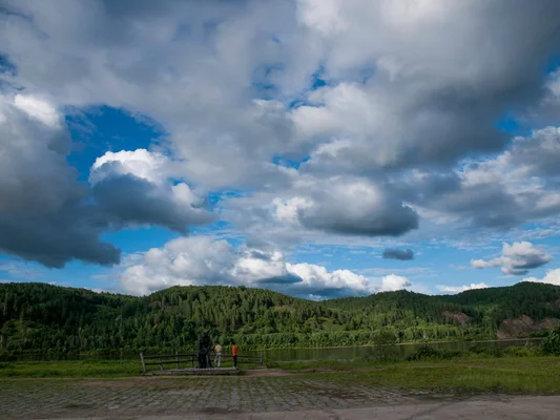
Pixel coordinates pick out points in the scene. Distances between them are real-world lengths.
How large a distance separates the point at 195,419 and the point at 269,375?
20.8m

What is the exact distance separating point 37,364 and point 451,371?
154 ft

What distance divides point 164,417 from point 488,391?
12314mm

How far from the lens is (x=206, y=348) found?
114 ft

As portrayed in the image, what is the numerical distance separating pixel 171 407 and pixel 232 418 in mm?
3438

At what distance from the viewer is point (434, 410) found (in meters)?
12.9

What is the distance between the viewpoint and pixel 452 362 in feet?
123

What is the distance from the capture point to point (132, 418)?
41.7 feet

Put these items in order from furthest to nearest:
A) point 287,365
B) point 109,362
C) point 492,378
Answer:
point 109,362 > point 287,365 > point 492,378

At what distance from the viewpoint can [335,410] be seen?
13.4m

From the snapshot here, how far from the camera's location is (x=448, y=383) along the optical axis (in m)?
19.7

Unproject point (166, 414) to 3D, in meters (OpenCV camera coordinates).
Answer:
(-3.40, 6.13, 13.37)

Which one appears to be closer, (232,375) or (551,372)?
(551,372)

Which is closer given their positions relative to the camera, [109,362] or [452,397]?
[452,397]

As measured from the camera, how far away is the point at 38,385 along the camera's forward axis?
25.9 metres

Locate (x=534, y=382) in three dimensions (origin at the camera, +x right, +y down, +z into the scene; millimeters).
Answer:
(10621, 7238, 18758)

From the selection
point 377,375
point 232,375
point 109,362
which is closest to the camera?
point 377,375

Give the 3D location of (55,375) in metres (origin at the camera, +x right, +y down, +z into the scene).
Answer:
(-18.03, 13.31, 35.79)

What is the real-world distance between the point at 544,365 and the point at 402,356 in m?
26.3

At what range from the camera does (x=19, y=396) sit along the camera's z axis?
65.9 ft

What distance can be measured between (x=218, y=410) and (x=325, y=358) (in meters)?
68.8

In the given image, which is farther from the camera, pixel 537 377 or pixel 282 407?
pixel 537 377

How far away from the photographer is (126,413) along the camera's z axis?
13.8 meters
